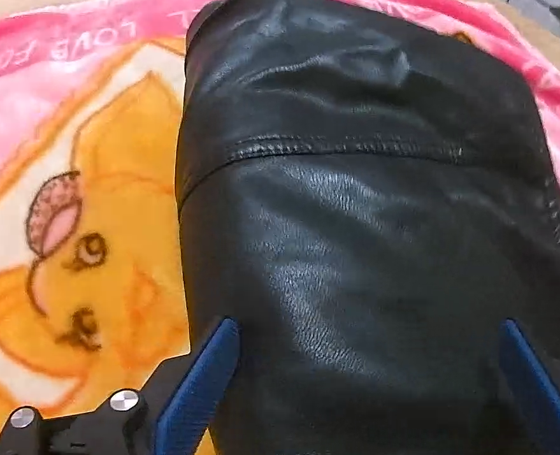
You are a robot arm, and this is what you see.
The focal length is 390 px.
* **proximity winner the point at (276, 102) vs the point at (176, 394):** The point at (176, 394).
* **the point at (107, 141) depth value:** 291 millimetres.
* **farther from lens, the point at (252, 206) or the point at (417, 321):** The point at (252, 206).
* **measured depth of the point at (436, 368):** 108 millimetres.
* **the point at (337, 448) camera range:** 101 millimetres.
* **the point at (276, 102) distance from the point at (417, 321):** 109 millimetres.
